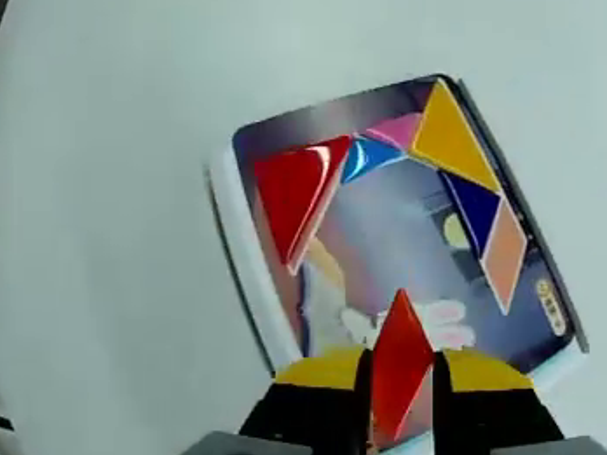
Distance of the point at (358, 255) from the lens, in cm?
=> 19.5 centimeters
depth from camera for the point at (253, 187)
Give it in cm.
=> 20.6 centimeters
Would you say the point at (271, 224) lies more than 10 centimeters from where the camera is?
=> Yep
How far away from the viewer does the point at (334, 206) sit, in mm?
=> 202 millimeters
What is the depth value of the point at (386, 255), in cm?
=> 19.5 centimeters
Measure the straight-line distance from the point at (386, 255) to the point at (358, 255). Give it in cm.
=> 1.5 centimeters
